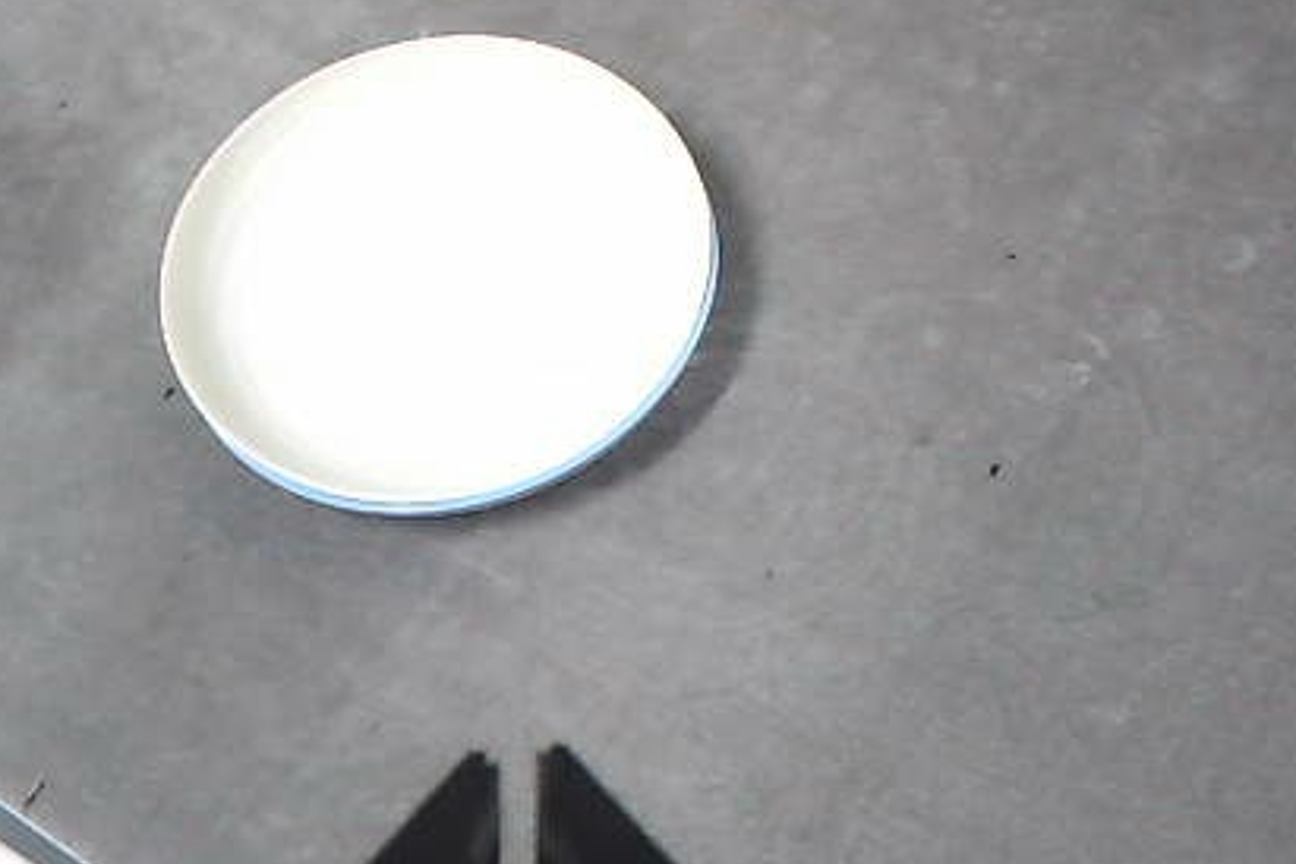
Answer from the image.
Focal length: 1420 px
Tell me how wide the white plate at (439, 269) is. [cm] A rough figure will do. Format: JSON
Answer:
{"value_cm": 20}
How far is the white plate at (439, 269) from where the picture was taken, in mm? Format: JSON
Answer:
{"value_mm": 537}
